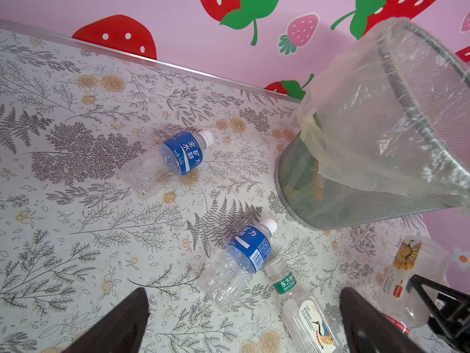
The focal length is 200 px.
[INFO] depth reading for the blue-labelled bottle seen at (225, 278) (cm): 33
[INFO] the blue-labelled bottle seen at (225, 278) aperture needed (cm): 6
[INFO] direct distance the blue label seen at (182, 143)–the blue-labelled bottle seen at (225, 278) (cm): 22
